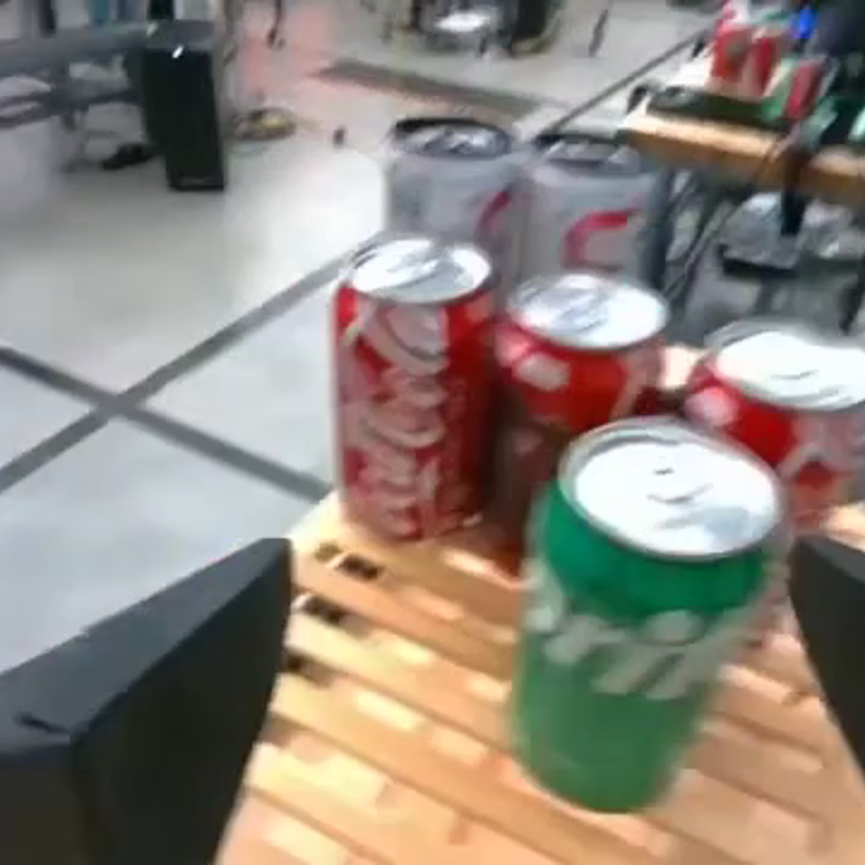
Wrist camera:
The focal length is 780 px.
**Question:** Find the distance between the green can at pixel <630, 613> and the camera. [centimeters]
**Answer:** 19.2 cm

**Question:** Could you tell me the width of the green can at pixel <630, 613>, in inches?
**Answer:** 2.4 in

